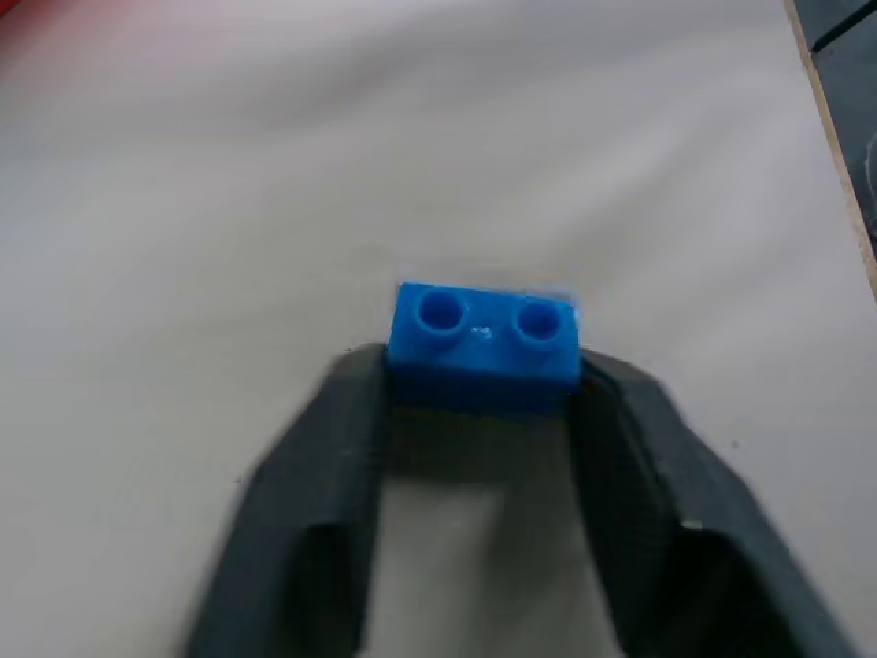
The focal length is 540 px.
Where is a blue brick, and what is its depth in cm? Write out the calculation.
Pixel: (470, 350)
Opposite edges: (390, 342), (580, 362)
Size in the image = √((580 − 390)² + (362 − 342)²) = 191 px
Actual size ≈ 3.2 cm
Distance = focal length × actual size ÷ size in the image = 540 × 3.2 ÷ 191 = 9.0 cm
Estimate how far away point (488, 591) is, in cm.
8.8
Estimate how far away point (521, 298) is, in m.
0.093
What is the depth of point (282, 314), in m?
0.107
